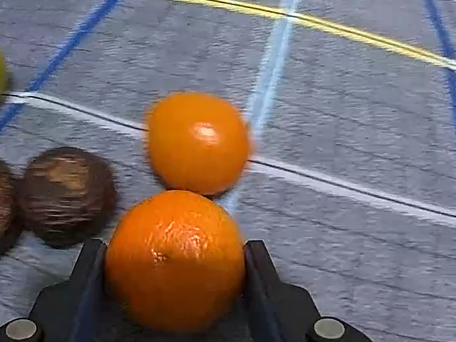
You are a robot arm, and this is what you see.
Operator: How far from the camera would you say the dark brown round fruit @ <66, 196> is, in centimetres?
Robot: 12.5 cm or so.
